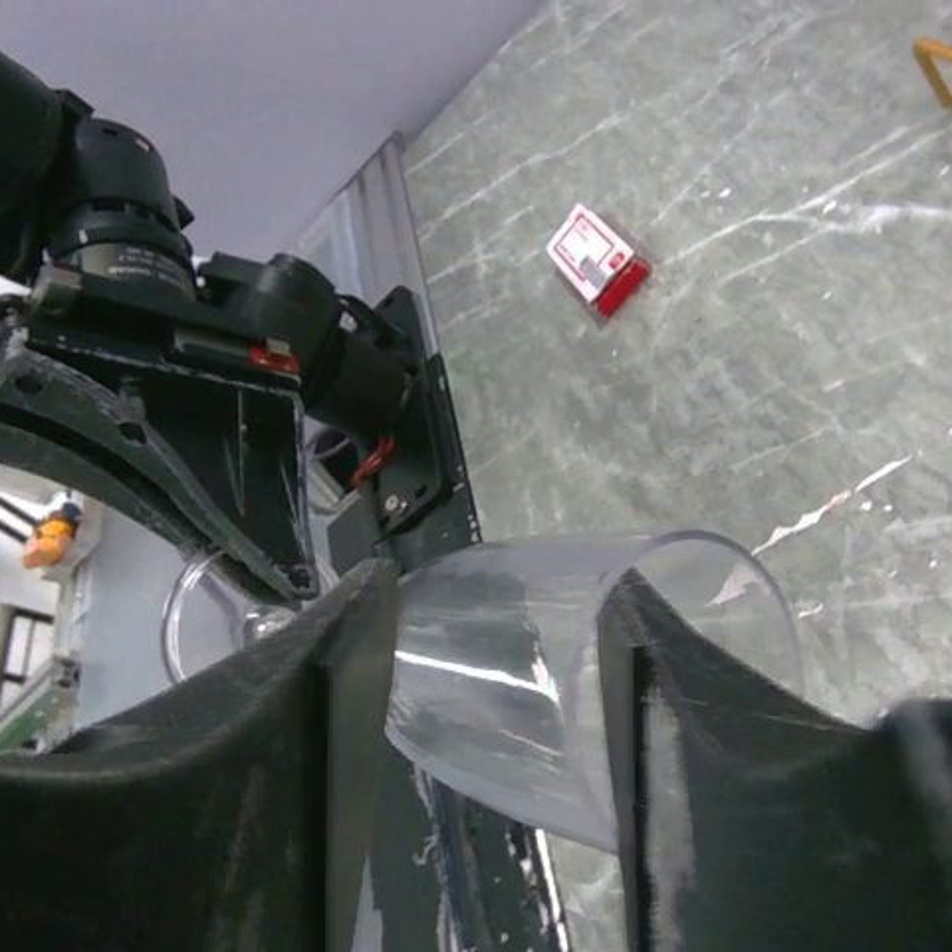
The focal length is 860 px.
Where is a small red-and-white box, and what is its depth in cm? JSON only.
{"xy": [597, 258], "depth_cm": 48.2}
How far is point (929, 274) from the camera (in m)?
0.358
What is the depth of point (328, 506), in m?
0.603
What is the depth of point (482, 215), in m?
0.614
